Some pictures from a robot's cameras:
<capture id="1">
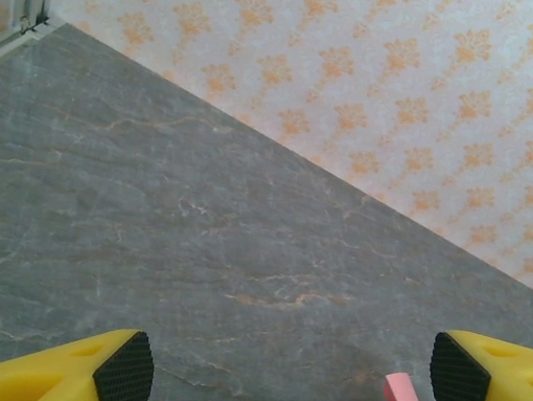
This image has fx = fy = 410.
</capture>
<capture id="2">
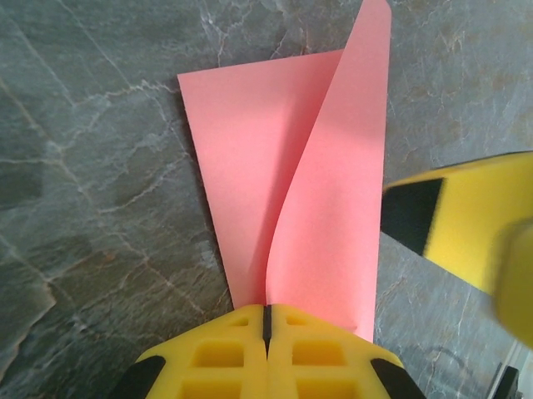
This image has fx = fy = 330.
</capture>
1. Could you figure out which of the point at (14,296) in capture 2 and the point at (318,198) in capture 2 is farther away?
the point at (318,198) in capture 2
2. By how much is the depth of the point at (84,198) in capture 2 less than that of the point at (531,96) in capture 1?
52.8 centimeters
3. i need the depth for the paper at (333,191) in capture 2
10.4 centimeters
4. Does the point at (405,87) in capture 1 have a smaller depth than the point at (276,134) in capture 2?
no
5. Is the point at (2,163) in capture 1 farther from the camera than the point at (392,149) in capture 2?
yes
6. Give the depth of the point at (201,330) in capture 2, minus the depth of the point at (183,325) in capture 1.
-34.4 centimeters
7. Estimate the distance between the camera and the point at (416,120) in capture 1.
64.7 centimeters
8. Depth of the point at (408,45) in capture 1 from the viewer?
57.6 centimeters
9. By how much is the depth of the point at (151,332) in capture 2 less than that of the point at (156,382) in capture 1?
30.0 centimeters
